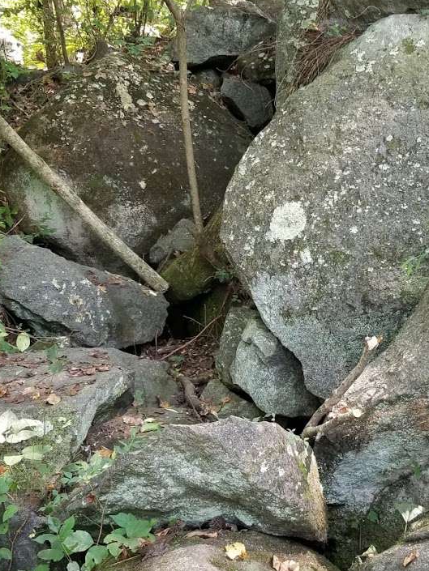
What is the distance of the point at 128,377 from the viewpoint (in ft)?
17.2

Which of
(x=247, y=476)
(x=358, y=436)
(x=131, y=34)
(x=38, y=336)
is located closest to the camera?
(x=247, y=476)

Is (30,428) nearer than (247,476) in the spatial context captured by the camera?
No

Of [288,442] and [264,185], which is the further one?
[264,185]

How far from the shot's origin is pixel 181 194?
25.5 feet

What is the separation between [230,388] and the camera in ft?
19.1

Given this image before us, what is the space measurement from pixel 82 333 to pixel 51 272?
644 millimetres

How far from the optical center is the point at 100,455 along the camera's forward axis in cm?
427

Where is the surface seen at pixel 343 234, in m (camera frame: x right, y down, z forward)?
(0.99, -0.38, 5.38)

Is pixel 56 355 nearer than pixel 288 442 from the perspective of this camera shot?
No

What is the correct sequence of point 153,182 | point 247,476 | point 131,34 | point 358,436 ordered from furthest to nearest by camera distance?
point 131,34
point 153,182
point 358,436
point 247,476

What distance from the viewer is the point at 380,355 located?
4.57m

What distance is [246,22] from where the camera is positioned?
9290mm

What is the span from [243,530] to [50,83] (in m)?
6.74

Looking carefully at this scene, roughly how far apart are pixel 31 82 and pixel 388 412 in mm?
6639

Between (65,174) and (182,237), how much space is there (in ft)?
4.62

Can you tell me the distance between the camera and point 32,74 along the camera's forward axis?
29.6ft

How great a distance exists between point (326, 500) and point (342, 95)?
3.41m

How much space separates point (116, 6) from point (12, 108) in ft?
8.46

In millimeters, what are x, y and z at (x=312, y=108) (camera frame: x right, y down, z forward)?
(823, -1454, 5980)

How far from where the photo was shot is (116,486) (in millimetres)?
3582

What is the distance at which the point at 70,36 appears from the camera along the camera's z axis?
10.4 meters

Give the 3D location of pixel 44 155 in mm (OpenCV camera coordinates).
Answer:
(-1800, -1349, 7753)
